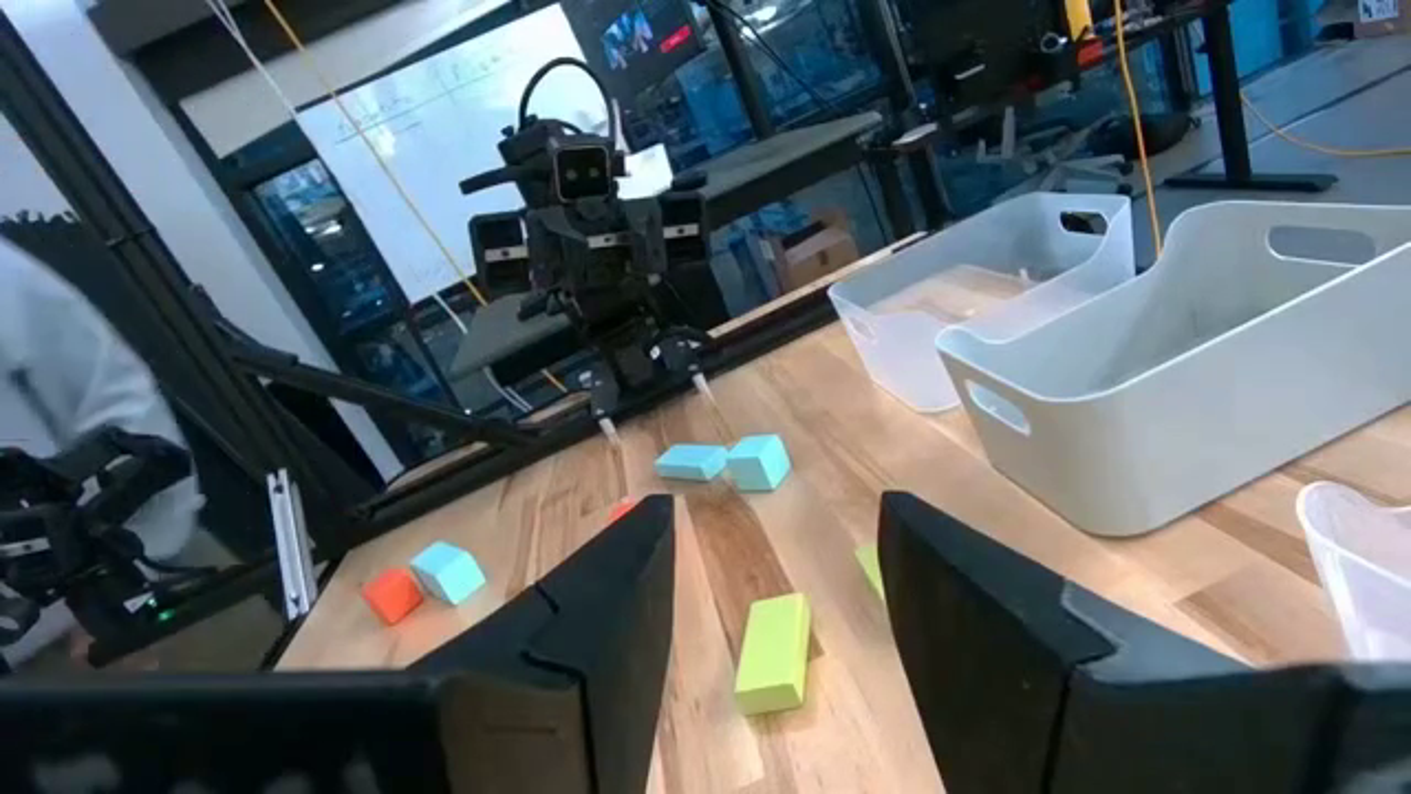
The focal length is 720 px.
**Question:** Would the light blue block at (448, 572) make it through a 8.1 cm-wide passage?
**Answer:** yes

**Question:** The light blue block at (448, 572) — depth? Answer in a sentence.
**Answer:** Measured from the camera, the light blue block at (448, 572) is 554 mm away.

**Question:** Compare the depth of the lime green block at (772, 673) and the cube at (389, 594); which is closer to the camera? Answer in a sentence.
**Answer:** In the comparison between the lime green block at (772, 673) and the cube at (389, 594), the closer to the camera is the lime green block.

